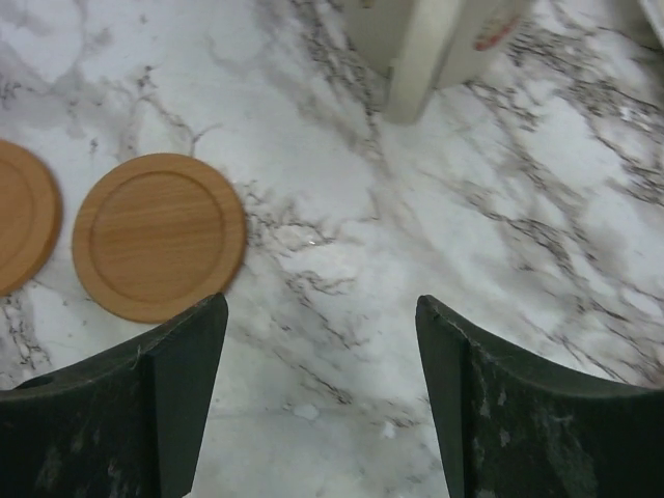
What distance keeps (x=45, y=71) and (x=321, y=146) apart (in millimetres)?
167

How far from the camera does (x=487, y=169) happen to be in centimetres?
22.6

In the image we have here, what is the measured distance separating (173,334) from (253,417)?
0.112 metres

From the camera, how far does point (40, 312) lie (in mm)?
208

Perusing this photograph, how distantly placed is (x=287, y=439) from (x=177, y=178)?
145mm

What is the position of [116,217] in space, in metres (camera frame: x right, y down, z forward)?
(-0.114, -0.018, 0.211)

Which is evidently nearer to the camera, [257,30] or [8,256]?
[8,256]

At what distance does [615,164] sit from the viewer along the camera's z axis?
0.227 metres

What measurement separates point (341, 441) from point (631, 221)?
195 mm

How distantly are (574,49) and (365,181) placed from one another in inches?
5.98

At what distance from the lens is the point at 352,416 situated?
0.201 m

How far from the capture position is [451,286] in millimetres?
213

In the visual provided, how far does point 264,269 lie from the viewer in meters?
0.214

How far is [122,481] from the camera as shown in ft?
0.262

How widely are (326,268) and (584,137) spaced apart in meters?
0.166

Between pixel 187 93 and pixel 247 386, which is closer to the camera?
pixel 247 386

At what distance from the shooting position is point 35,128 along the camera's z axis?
226mm

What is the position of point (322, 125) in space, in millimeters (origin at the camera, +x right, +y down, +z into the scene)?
(-7, -72, 229)

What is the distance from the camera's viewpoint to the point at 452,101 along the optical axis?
0.233 metres

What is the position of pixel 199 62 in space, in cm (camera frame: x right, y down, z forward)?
(-7.9, -11.0, 23.5)
